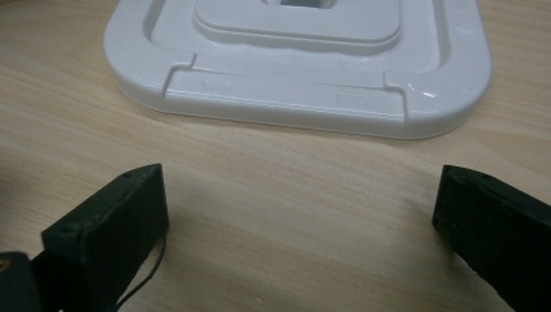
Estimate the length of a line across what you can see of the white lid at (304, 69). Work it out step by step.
Physical size: about 15.4 cm
Edges: (113, 69), (490, 69)
Apparent size = 490 - 113 = 377 px
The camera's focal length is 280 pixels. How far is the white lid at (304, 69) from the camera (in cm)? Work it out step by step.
Distance = focal length * physical size / apparent size = 280 * 15.4 / 377 = 11.4 cm
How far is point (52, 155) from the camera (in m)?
0.112
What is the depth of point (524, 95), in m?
0.124
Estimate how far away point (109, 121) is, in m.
0.119
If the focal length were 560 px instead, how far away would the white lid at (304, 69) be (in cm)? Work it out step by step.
Distance = focal length * physical size / apparent size = 560 * 15.4 / 377 = 22.9 cm
